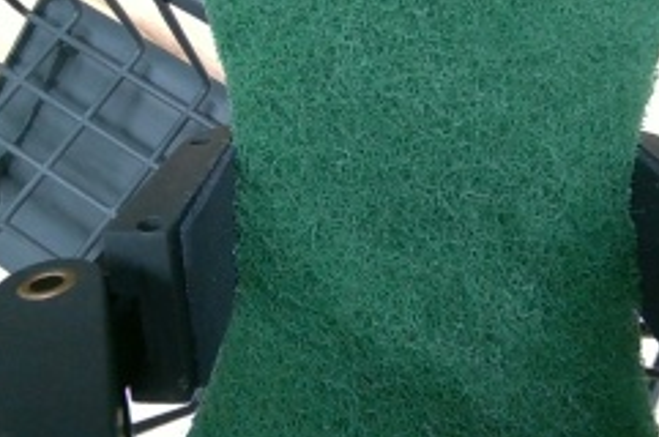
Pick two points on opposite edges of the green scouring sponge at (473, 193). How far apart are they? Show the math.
Physical span ≈ 5.6 cm
Edge pixels: (237, 186), (628, 199)
Span in the image = √((628 - 237)² + (199 - 186)²) = 391 px
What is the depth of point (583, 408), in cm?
7.8
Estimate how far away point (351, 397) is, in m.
0.08
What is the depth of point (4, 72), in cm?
19.2
